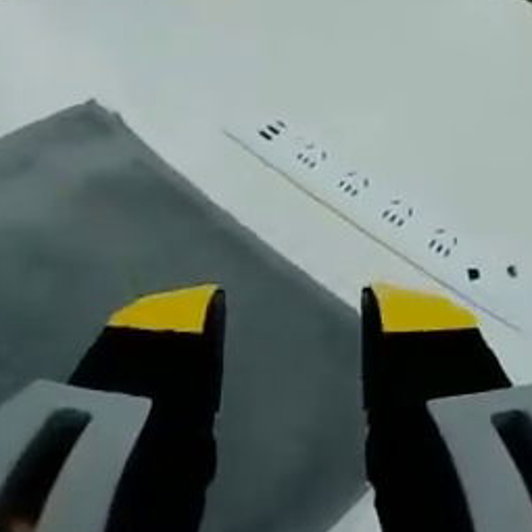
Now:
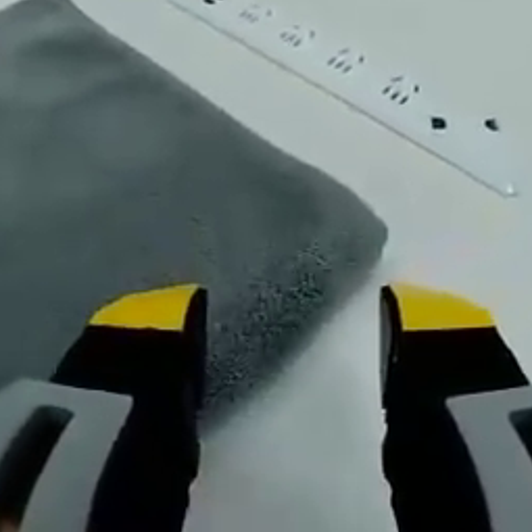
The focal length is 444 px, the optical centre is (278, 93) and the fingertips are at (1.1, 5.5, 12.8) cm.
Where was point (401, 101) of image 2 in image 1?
[444, 254]
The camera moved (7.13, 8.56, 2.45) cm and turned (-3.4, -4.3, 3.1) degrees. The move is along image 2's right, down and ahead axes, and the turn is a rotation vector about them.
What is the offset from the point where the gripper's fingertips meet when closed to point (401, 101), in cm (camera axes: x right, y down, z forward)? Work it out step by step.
Match in image 1: (444, 254)
Lens distortion: too large to triangulate
Depth: about 26.0 cm
Right of the camera: about 7.4 cm
Down from the camera: about 0.4 cm
From the fingertips = (right, down, depth) - fingertips = (7.4, 0.4, 26.0) - (1.1, 5.5, 12.8) = (6.3, -5.1, 13.2) cm
Would the fingertips close on that exact spot? no
